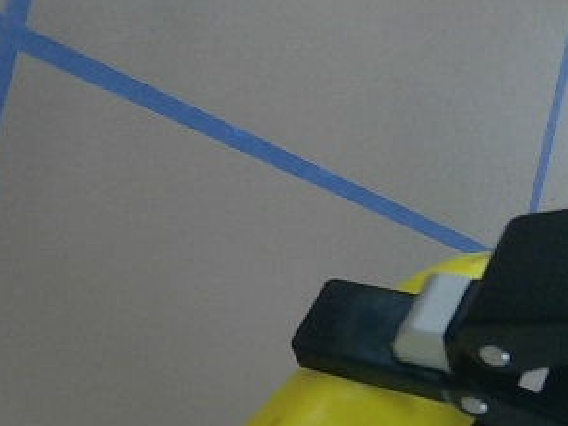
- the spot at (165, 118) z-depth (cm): 41.3
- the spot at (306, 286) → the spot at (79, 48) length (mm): 178
